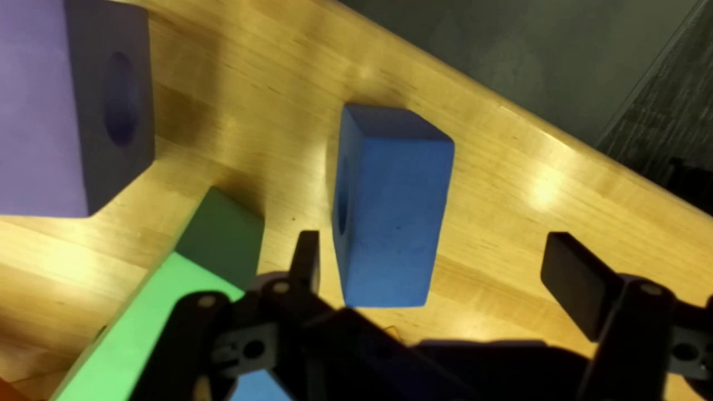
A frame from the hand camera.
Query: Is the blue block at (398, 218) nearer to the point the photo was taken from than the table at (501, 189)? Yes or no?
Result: Yes
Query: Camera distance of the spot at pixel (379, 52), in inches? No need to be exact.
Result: 8 in
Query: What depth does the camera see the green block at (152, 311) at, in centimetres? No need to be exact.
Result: 16 cm
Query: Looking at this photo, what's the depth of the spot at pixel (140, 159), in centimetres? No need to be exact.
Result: 19 cm
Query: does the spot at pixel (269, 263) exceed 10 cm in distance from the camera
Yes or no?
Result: Yes
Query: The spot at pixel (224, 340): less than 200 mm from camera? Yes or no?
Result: Yes
